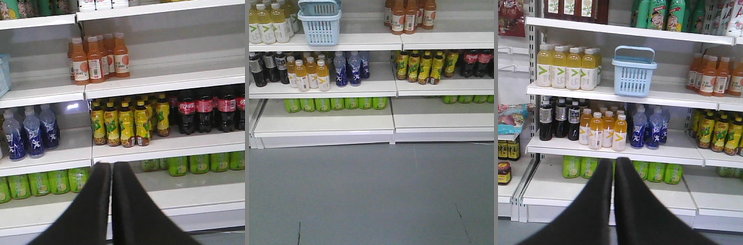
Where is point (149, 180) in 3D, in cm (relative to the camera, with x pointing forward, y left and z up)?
(132.3, -11.6, -25.6)

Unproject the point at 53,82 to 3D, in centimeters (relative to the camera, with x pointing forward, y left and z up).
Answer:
(136.6, 32.3, 18.5)

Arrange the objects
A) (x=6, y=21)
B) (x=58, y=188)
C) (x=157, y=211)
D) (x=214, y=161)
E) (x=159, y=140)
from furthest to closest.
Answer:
(x=58, y=188)
(x=214, y=161)
(x=159, y=140)
(x=6, y=21)
(x=157, y=211)

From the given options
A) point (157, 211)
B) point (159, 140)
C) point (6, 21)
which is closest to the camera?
point (157, 211)

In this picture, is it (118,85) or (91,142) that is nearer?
(118,85)

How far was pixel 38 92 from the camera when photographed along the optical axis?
1212 mm

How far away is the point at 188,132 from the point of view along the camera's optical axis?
1.222 m

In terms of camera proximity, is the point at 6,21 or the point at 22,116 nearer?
the point at 6,21

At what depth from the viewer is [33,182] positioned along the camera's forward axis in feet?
4.767

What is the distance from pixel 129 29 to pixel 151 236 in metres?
1.270

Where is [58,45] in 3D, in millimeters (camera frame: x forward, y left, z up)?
(1432, 316, 378)

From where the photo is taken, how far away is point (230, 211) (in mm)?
1210

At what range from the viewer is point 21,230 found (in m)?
1.282

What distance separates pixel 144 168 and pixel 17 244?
654 millimetres

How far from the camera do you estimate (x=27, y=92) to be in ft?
4.025

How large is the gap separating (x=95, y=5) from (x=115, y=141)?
0.544m

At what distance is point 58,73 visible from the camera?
4.840ft

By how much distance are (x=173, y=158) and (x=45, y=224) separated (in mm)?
620

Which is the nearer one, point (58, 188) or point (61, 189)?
point (61, 189)

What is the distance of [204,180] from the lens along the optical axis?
1.299m

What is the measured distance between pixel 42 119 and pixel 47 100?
198 mm

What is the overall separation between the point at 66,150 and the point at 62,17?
0.517 meters

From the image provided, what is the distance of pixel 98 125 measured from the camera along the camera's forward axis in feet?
3.833
